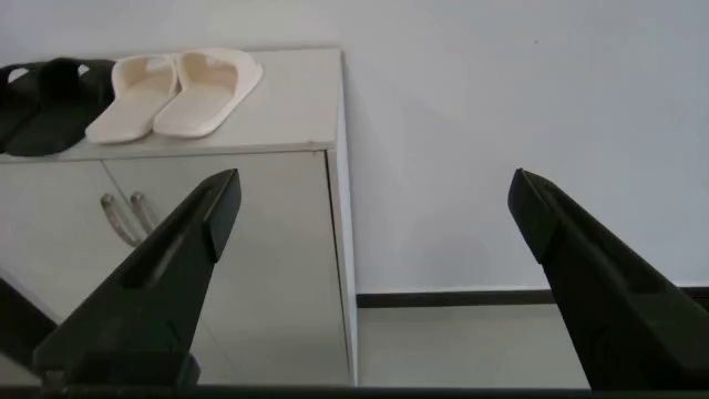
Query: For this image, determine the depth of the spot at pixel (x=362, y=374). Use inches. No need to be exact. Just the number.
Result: 32
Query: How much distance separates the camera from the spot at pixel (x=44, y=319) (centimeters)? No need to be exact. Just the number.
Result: 59
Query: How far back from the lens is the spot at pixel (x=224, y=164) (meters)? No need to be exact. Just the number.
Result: 0.39
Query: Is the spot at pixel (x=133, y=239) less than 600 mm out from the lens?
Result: yes
